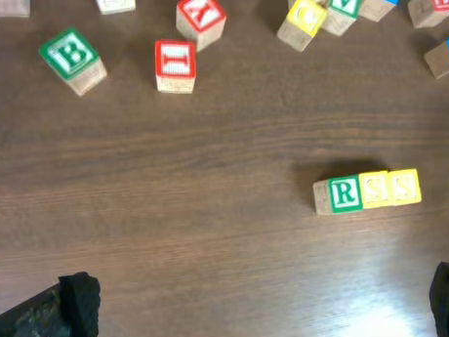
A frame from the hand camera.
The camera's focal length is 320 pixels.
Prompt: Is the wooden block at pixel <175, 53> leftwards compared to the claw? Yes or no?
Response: yes

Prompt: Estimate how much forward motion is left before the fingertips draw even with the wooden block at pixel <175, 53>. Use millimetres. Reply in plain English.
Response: Depth-wise, along the approach, the wooden block at pixel <175, 53> lies in front of the fingers by 197 millimetres.

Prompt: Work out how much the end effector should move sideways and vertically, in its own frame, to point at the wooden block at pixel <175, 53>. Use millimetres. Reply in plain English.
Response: In the gripper's frame, pointing the fingers straight at the wooden block at pixel <175, 53> calls for a shift of 63 millimetres to the left and 50 millimetres up.

